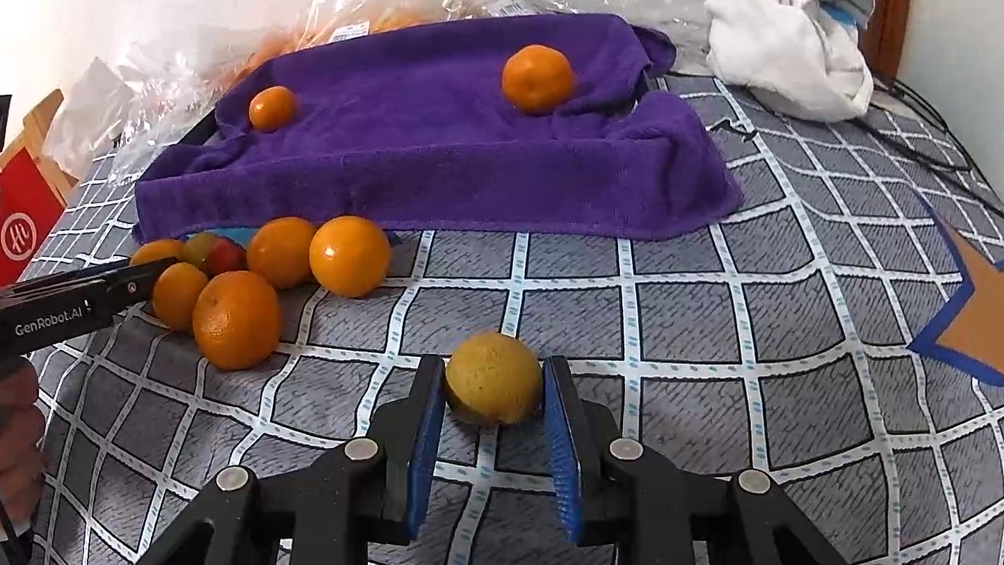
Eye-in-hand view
If the photo were mistakenly rotated 180 degrees and then flipped top-to-bottom, which side of centre would the grid-patterned cloth at (753, 339) be on, right or left?
Left
If the photo were flipped vertically, which side would the white cloth at (788, 16) be on, left or right?
Right
